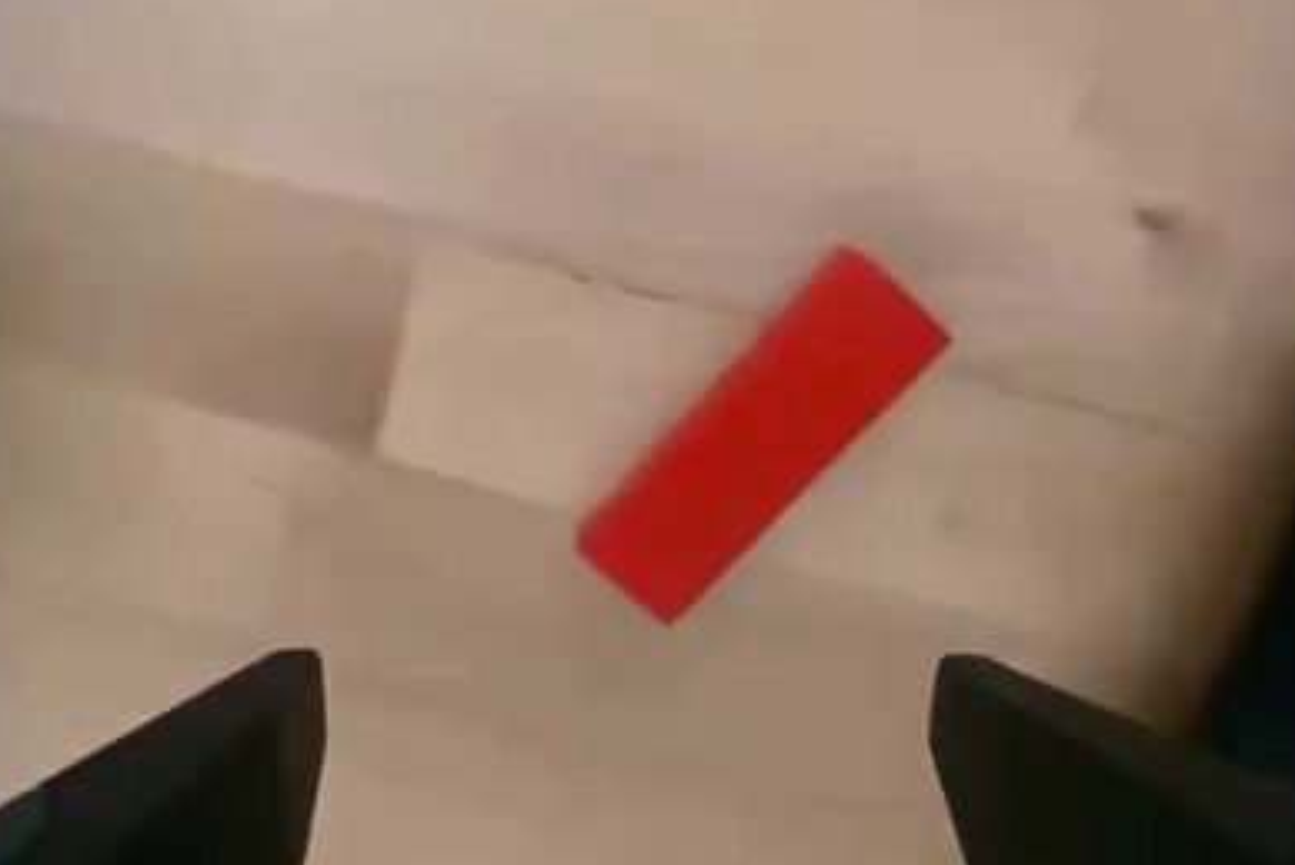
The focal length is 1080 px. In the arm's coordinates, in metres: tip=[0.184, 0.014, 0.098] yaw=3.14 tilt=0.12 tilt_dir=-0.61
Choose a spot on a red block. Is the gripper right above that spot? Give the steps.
Red block: pixel (765, 432)
Where the gripper would land: (649, 446)
Offset right in the picture ≈ 0.022 m
Offset up in the picture ≈ 0.004 m
Picture right, in the arm's axes = (cos(yaw), sin(yaw)) = (cos(3.14), sin(3.14)) = (-1.000, 0.002)
Picture up, in the arm's axes = (-sin(yaw), cos(yaw)) = (-0.002, -1.000)
Move = offset right × picture right + offset up × picture up = 0.022 × (-1.000, 0.002) + 0.004 × (-0.002, -1.000) = (-0.022, -0.004) m
Target = tip + move = (0.184, 0.014) + (-0.022, -0.004) = (0.162, 0.010) m
Distance to move = √((-0.022)² + (-0.004)²) = 0.022 m
Lined up (within 0.02 m)? 0.022 ≥ 0.02, so no
